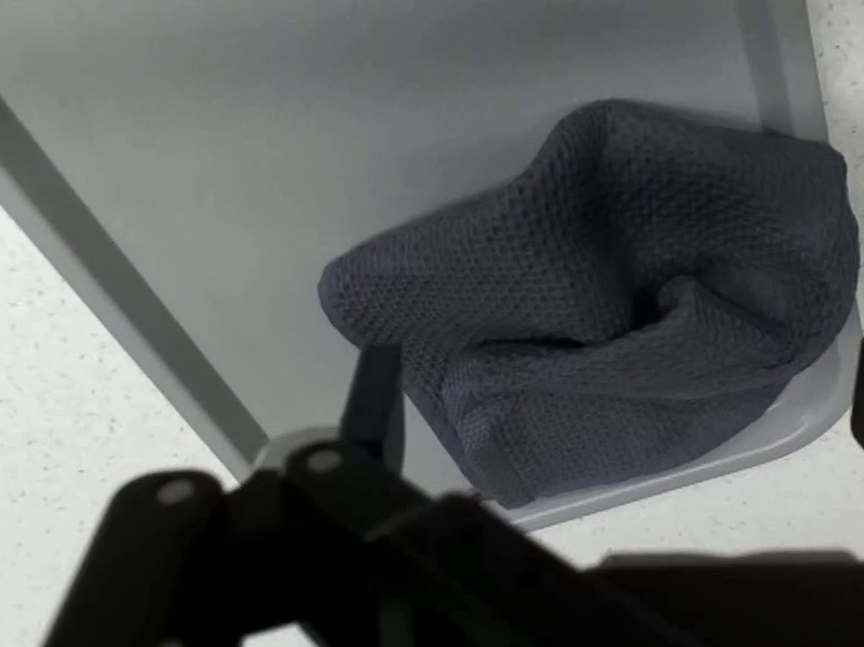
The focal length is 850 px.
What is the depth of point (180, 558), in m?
0.096
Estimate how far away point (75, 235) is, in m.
0.335
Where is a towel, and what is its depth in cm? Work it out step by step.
Position in the image: (602, 264)
Edge pixels: (423, 416), (842, 157)
Apparent size = √((842 − 423)² + (416 − 157)²) = 493 px
True size ≈ 20.9 cm
Depth = focal length × true size ÷ apparent size = 850 × 20.9 ÷ 493 = 36.0 cm
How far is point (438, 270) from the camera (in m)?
0.339
